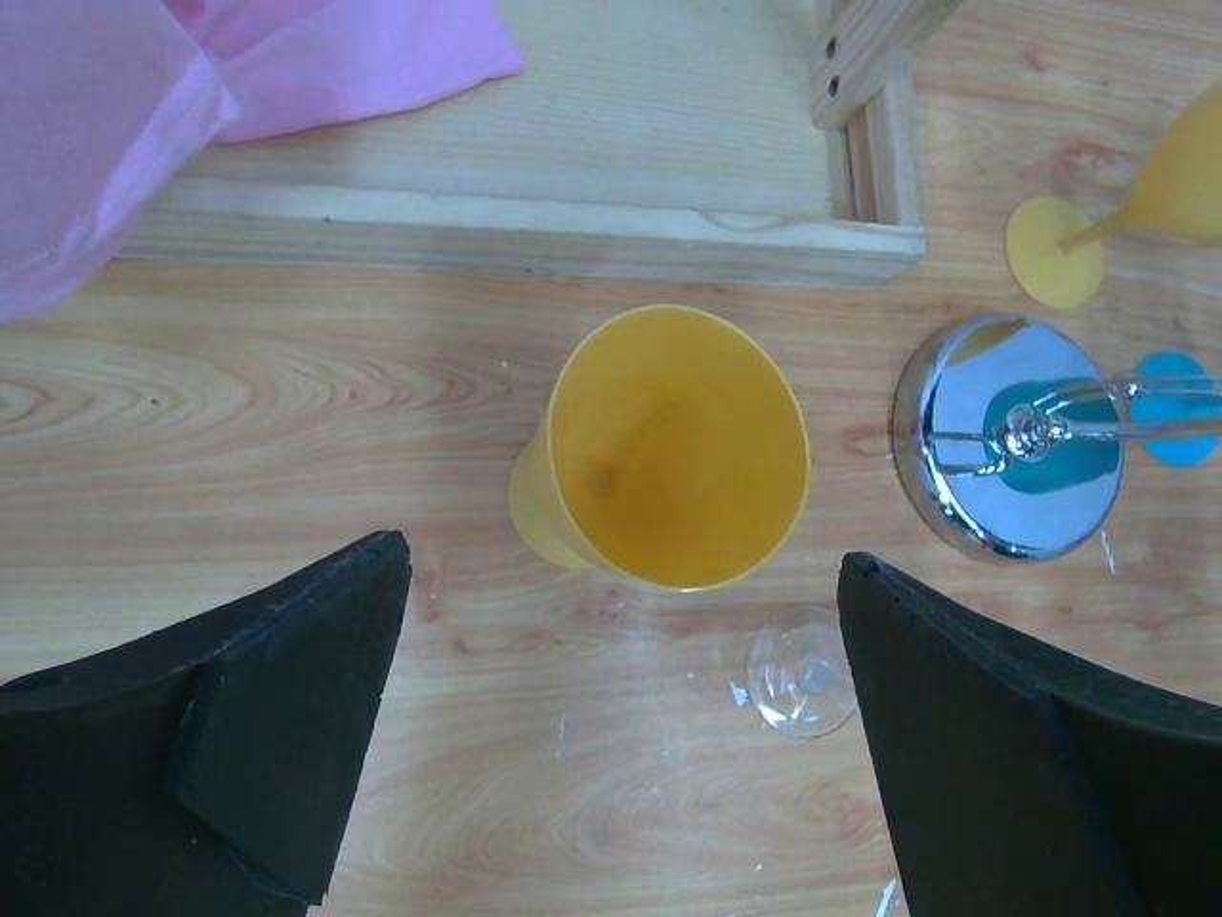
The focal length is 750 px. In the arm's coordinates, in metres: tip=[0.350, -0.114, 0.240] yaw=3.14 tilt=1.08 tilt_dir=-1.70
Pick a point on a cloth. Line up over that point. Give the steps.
Cloth: pixel (117, 86)
Going straight down, the gripper lands at: (517, 585)
Gap right in the picture ≈ -0.127 m
Gap up in the picture ≈ 0.122 m
Picture right, in the arm's axes = (cos(yaw), sin(yaw)) = (cos(3.14), sin(3.14)) = (-1.000, 0.002)
Picture up, in the arm's axes = (-sin(yaw), cos(yaw)) = (-0.002, -1.000)
Move = gap right × picture right + gap up × picture up = -0.127 × (-1.000, 0.002) + 0.122 × (-0.002, -1.000) = (0.127, -0.122) m
New position = tip + move = (0.350, -0.114) + (0.127, -0.122) = (0.477, -0.236) m
Length of the move = √(0.127² + (-0.122)²) = 0.176 m
Lined up already (within 0.02 m)? 0.176 ≥ 0.02, so no
